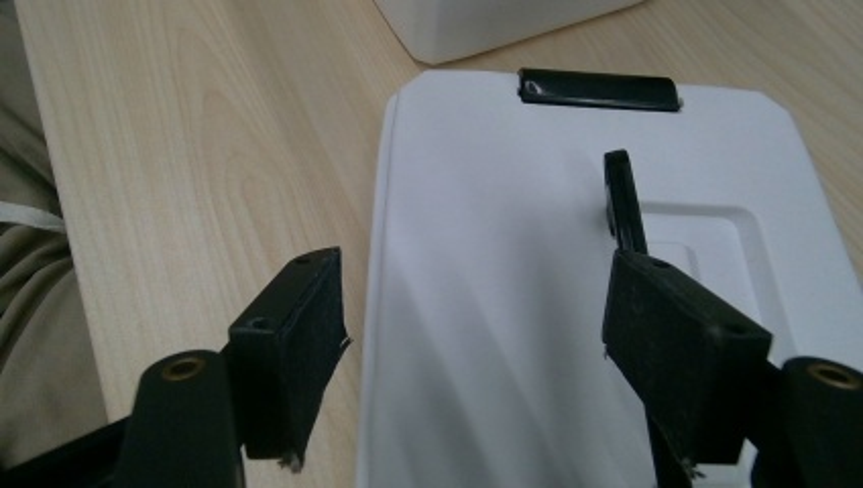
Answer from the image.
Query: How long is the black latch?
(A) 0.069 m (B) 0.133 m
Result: A
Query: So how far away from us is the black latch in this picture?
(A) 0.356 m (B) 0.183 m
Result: B
